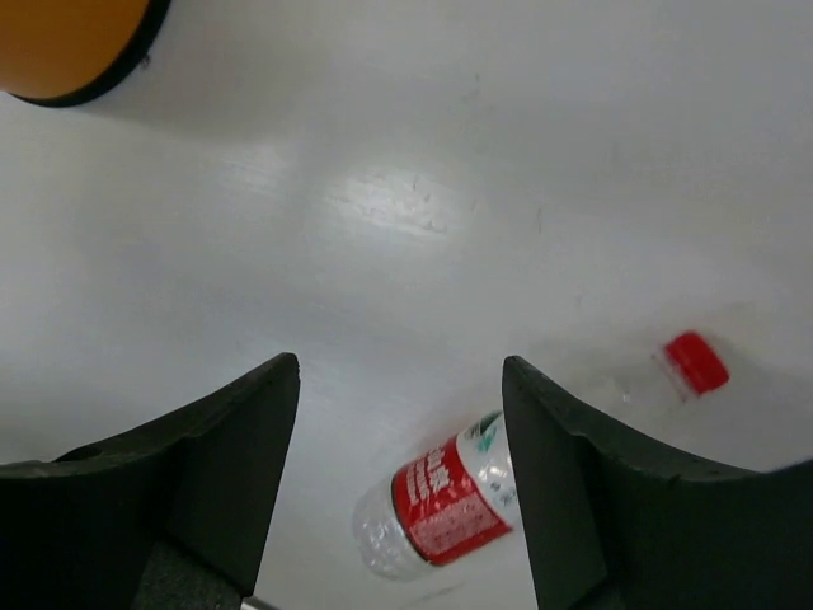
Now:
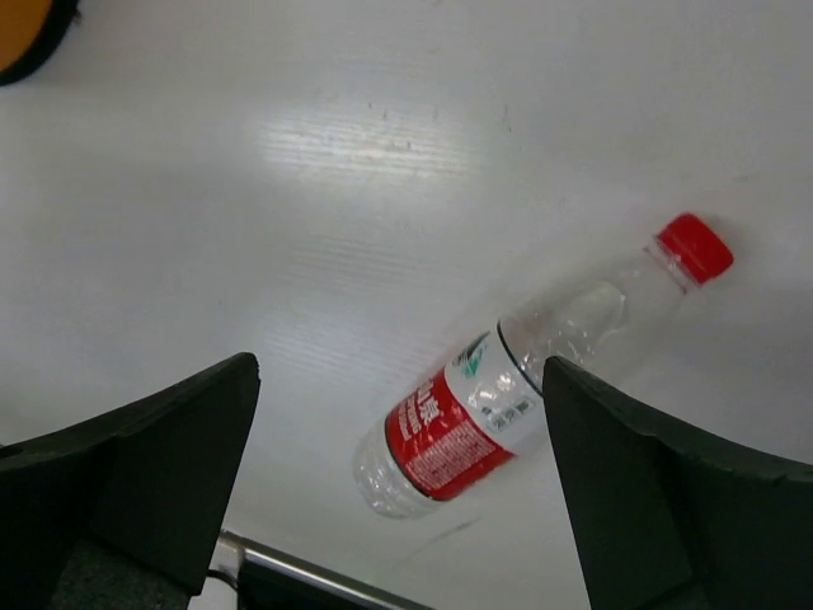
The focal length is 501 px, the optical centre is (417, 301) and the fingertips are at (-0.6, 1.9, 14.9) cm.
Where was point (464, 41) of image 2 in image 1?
[508, 147]
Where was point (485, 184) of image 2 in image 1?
[512, 275]
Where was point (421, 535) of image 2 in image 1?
[405, 596]
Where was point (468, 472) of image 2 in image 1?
[468, 541]
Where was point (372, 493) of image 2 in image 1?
[371, 552]
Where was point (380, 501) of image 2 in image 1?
[377, 560]
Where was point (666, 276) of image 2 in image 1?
[668, 383]
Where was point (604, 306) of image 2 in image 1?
[609, 400]
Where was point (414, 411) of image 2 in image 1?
[423, 476]
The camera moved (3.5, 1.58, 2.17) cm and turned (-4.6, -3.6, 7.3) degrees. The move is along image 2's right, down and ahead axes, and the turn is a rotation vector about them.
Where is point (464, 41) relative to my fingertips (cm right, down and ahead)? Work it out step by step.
In image 1: (508, 147)
Lens distortion: small
Without the rotation = (508, 147) rotated by (4.6, 3.6, -7.3) degrees = (520, 87)
Disparity in x = 520 − 464 = 56 px
Pixels from centre = 520 − 417 = 103 px
Depth = (focal length × move right − pixels from centre × move ahead) ÷ disparity = (501 × 3.5 − 103 × 2.17) ÷ 56 = (1753.5 − 223.51) ÷ 56 = 1529.99 ÷ 56 = 27.3 cm
Right of the camera = (x − centre x) × depth ÷ focal length = (464 − 417) × 27.3 ÷ 501 = 2.6 cm
Down from the camera = (y − centre y) × depth ÷ focal length = (41 − 301) × 27.3 ÷ 501 = -14.2 cm
Offset = (right, down, depth) − fingertips = (2.6, -14.2, 27.3) − (-0.6, 1.9, 14.9) = (3.2, -16.1, 12.4) cm
If I closed now, would that point be between the fingertips? no
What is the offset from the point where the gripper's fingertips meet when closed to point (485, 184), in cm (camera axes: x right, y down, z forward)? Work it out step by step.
In image 1: (512, 275)
Lens distortion: small
Without the rotation = (512, 275) rotated by (4.6, 3.6, -7.3) degrees = (539, 220)
Disparity in x = 539 − 485 = 54 px
Pixels from centre = 539 − 417 = 122 px
Depth = (focal length × move right − pixels from centre × move ahead) ÷ disparity = (501 × 3.5 − 122 × 2.17) ÷ 54 = (1753.5 − 264.74) ÷ 54 = 1488.76 ÷ 54 = 27.6 cm
Right of the camera = (x − centre x) × depth ÷ focal length = (485 − 417) × 27.6 ÷ 501 = 3.7 cm
Down from the camera = (y − centre y) × depth ÷ focal length = (184 − 301) × 27.6 ÷ 501 = -6.4 cm
Offset = (right, down, depth) − fingertips = (3.7, -6.4, 27.6) − (-0.6, 1.9, 14.9) = (4.3, -8.3, 12.7) cm
If I closed now, would that point be between the fingertips? no
